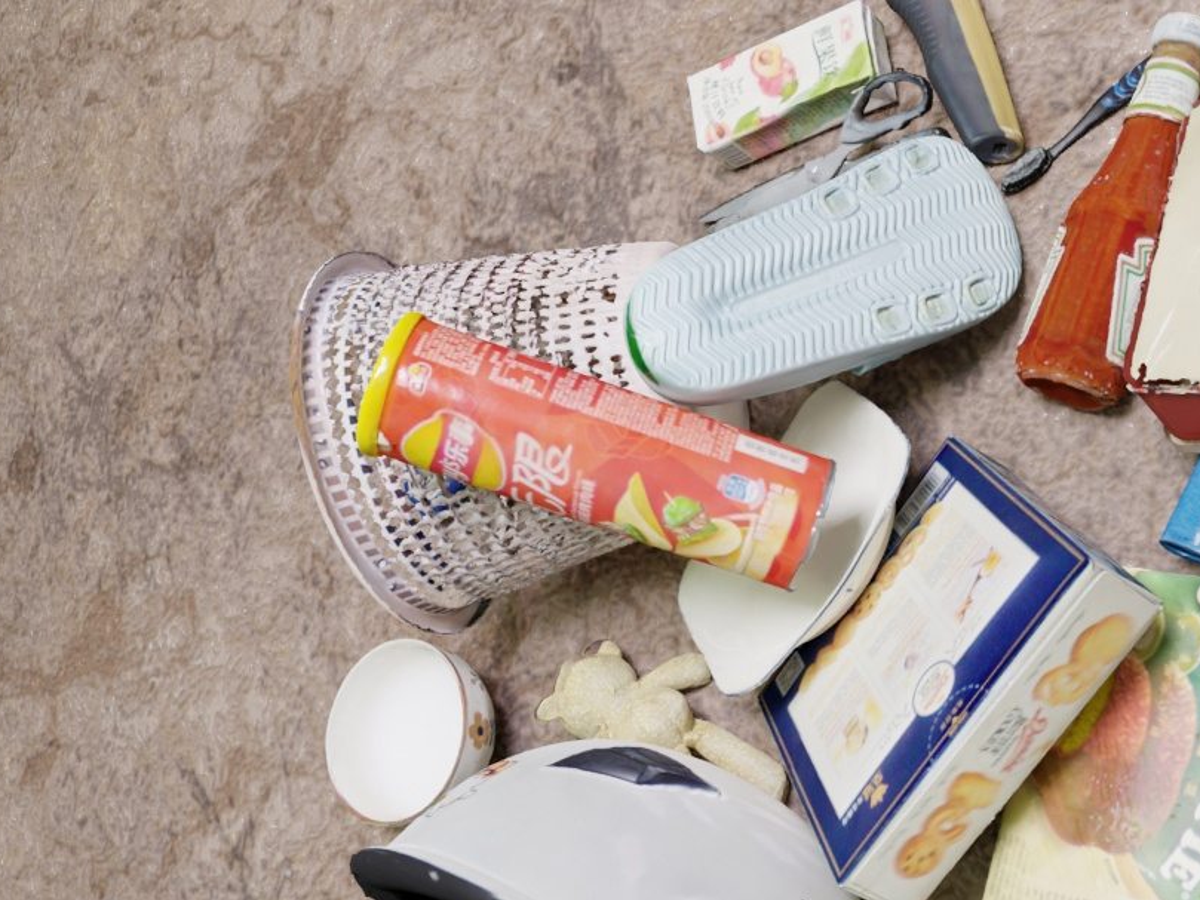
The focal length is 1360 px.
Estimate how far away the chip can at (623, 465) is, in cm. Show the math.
Edges: (369, 378), (814, 526)
Physical span across the line of sight: about 22.4 cm
Apparent span = sqrt((814 - 369)^2 + (526 - 378)^2) = 469 px
Distance from the camera = focal length * physical span / apparent span = 1360 * 22.4 / 469 = 65.0 cm
